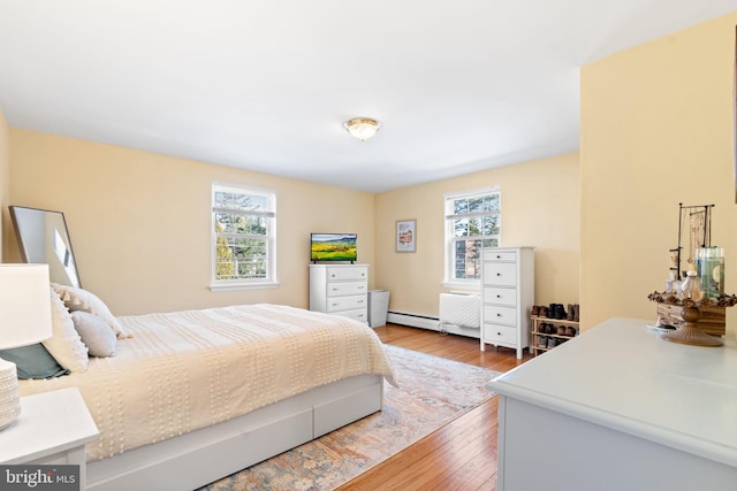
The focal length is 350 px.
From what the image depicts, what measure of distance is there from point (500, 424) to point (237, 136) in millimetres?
3387

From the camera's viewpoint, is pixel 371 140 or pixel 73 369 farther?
pixel 371 140

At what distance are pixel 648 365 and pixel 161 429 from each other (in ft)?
6.36

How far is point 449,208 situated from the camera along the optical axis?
534 cm

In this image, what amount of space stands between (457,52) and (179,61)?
170 cm

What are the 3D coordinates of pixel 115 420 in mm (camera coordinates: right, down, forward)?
(-1074, 744, 1469)

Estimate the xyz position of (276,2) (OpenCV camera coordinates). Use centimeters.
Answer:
(-44, -117, 166)

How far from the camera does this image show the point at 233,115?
293 centimetres

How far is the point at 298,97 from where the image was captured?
8.55 feet

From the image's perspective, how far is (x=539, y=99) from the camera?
8.66 feet

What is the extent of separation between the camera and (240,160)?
167 inches

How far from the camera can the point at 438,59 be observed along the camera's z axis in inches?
83.6

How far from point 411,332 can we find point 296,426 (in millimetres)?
3415

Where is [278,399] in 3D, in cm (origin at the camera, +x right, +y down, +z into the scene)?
(-53, 90, 201)

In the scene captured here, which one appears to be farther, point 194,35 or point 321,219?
point 321,219

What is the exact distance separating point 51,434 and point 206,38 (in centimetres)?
193

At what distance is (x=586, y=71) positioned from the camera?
217 cm

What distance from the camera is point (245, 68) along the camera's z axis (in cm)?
222

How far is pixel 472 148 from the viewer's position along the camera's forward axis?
3854 mm

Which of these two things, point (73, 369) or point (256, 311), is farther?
point (256, 311)

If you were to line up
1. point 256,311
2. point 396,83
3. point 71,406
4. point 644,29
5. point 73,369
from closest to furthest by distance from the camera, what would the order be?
point 71,406, point 73,369, point 644,29, point 396,83, point 256,311

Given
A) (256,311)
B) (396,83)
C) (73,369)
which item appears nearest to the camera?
(73,369)

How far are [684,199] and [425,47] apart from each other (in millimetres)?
1623
